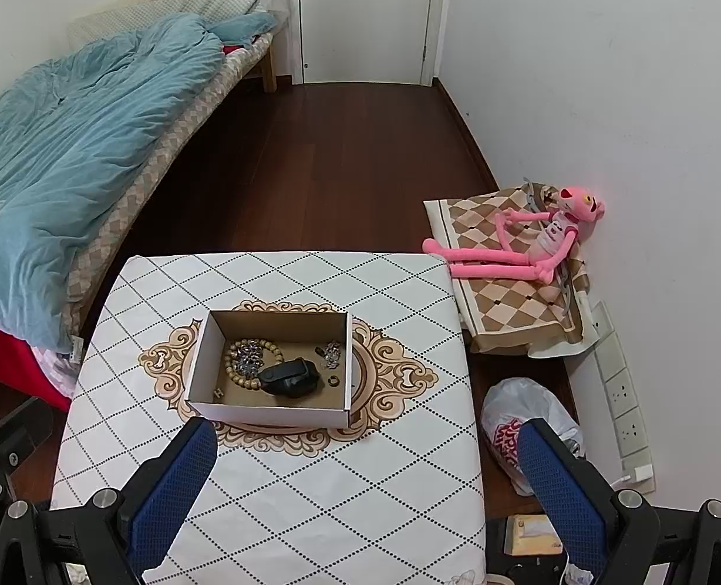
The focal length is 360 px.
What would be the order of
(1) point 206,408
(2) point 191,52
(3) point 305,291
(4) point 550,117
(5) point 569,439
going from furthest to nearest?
(2) point 191,52 > (4) point 550,117 > (5) point 569,439 > (3) point 305,291 > (1) point 206,408

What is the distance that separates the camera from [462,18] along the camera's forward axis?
1462 mm

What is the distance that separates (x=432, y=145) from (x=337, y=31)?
1077mm

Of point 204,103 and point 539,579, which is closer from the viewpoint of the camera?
point 539,579

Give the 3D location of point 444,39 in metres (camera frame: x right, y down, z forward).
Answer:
(0.522, -1.624, 1.853)

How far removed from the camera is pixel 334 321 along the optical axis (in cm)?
43.4

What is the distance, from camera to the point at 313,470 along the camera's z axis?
373 millimetres

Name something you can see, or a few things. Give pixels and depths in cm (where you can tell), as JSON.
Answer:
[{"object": "small ring", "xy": [332, 382]}, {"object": "cardboard box", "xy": [275, 370], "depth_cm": 39.0}]

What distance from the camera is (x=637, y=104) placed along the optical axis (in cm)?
50.0

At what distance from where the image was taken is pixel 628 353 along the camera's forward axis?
0.593 m

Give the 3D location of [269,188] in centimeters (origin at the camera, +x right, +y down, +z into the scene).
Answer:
(-36.7, -42.5, 139.2)

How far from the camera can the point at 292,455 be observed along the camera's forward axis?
383 millimetres

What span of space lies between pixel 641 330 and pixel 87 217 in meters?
1.119

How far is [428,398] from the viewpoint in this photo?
429mm

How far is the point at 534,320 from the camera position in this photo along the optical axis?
762mm

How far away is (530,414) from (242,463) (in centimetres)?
62.6

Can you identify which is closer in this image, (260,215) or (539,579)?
(539,579)

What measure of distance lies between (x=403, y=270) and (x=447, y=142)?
1.382 metres
